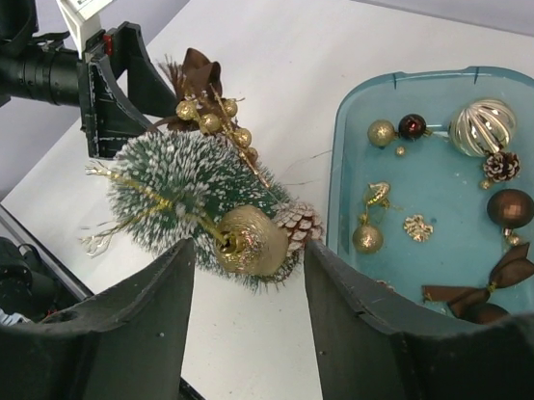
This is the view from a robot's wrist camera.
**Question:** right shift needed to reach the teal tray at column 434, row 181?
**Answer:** yes

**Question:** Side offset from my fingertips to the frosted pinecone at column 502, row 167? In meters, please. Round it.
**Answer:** right: 0.31 m

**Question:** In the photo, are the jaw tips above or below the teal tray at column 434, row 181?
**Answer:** below

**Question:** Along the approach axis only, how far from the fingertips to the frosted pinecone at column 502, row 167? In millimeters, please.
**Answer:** 244 mm

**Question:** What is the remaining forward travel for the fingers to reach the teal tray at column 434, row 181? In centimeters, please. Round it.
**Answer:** 26 cm

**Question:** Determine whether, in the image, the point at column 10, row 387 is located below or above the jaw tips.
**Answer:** below

